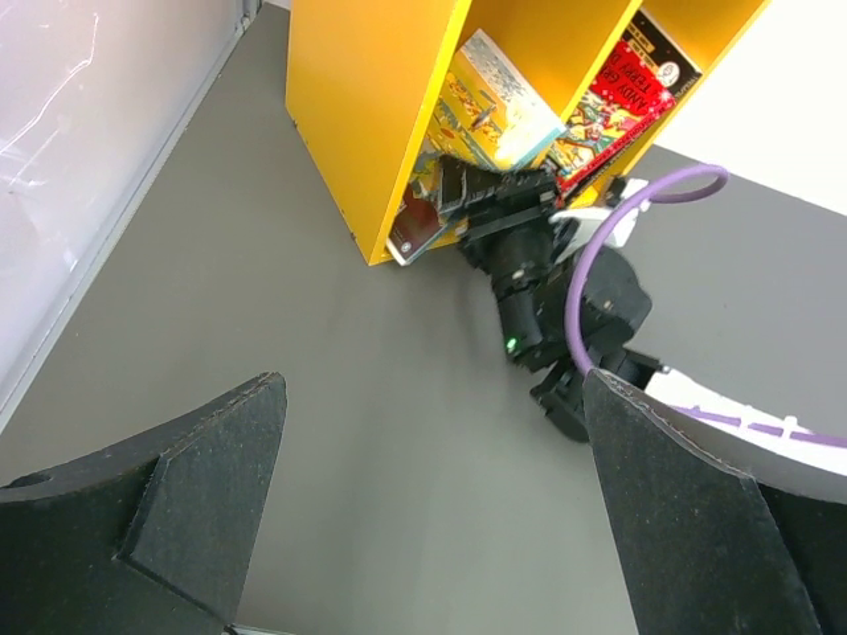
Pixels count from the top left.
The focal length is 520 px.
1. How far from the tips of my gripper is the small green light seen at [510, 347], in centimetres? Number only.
27.3
